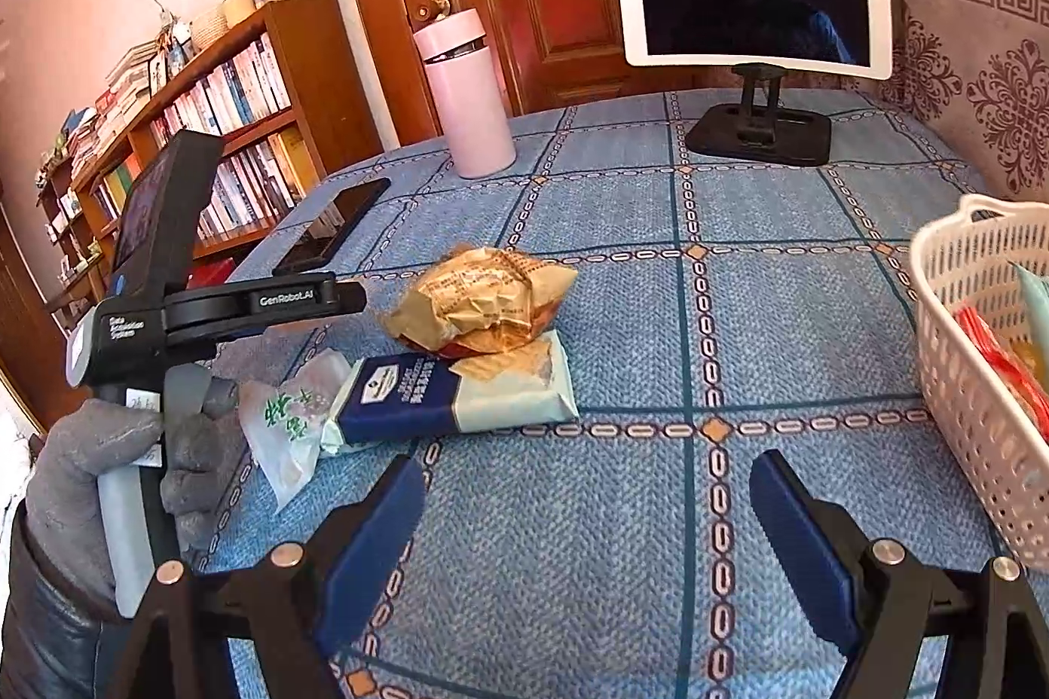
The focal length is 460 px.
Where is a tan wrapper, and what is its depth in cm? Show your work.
Position in the image: (484, 300)
Endpoints: (394, 310), (564, 293)
Size in pixels = √((564 - 394)² + (310 - 293)²) = 171 px
Physical size ≈ 7.8 cm
Distance = focal length × physical size / size in pixels = 460 × 7.8 / 171 = 21.0 cm
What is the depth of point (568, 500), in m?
0.175
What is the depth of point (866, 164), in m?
0.337
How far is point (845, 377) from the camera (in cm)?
18.9
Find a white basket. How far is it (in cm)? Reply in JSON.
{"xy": [961, 260], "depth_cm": 15.5}
